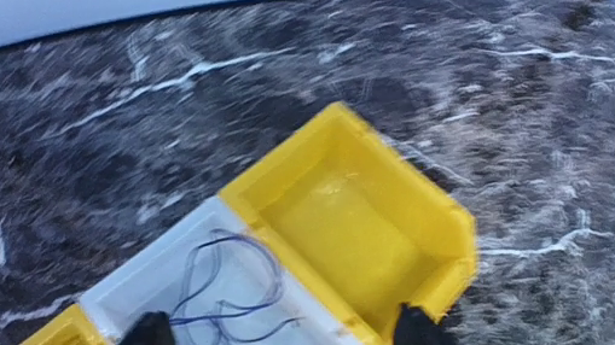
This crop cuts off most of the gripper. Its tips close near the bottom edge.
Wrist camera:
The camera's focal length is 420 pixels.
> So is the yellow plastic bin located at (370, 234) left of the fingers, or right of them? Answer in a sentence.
In this image, the yellow plastic bin located at (370, 234) sits on the gripper's right.
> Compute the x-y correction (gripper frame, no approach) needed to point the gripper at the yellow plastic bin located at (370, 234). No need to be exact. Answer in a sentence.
To center the yellow plastic bin located at (370, 234) on the tool axis, the gripper moves 3 inches to the right and 6 inches down.
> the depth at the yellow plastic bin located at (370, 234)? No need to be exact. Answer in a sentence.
The picture puts the yellow plastic bin located at (370, 234) at a depth of 13 inches.
